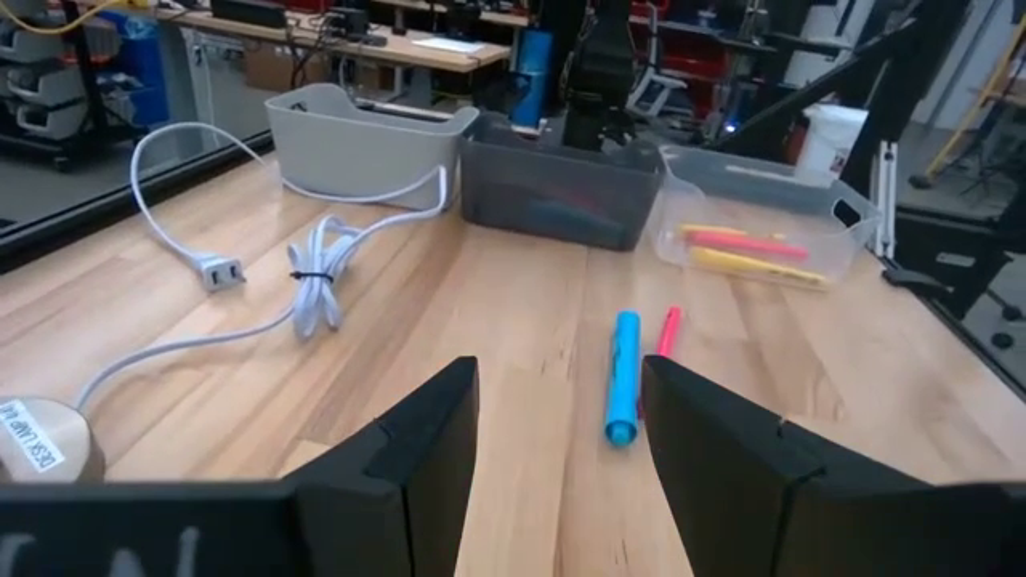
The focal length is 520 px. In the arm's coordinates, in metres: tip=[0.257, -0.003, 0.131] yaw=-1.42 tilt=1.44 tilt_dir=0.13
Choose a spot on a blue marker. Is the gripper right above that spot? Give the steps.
Blue marker: pixel (621, 407)
Going straight down, the gripper lands: below the image
Error right in the image ≈ 0.070 m
Error up in the image ≈ 0.146 m
Image right, in the arm's axes = (cos(yaw), sin(yaw)) = (cos(-1.42), sin(-1.42)) = (0.150, -0.989)
Image up, in the arm's axes = (-sin(yaw), cos(yaw)) = (0.989, 0.150)
Move = error right × image right + error up × image up = 0.070 × (0.150, -0.989) + 0.146 × (0.989, 0.150) = (0.155, -0.047) m
New position = tip + move = (0.257, -0.003) + (0.155, -0.047) = (0.412, -0.050) m
Distance to move = √(0.155² + (-0.047)²) = 0.162 m
Lined up (within 0.02 m)? 0.162 ≥ 0.02, so no
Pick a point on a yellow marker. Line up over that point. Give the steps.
Yellow marker: pixel (710, 257)
Going straight down, the gripper lands: below the image
Error right in the image ≈ 0.196 m
Error up in the image ≈ 0.375 m
Image right, in the arm's axes = (cos(yaw), sin(yaw)) = (cos(-1.42), sin(-1.42)) = (0.150, -0.989)
Image up, in the arm's axes = (-sin(yaw), cos(yaw)) = (0.989, 0.150)
Move = error right × image right + error up × image up = 0.196 × (0.150, -0.989) + 0.375 × (0.989, 0.150) = (0.400, -0.138) m
New position = tip + move = (0.257, -0.003) + (0.400, -0.138) = (0.657, -0.141) m
Distance to move = √(0.400² + (-0.138)²) = 0.423 m
Lined up before the move (within 0.02 m)? 0.423 ≥ 0.02, so no
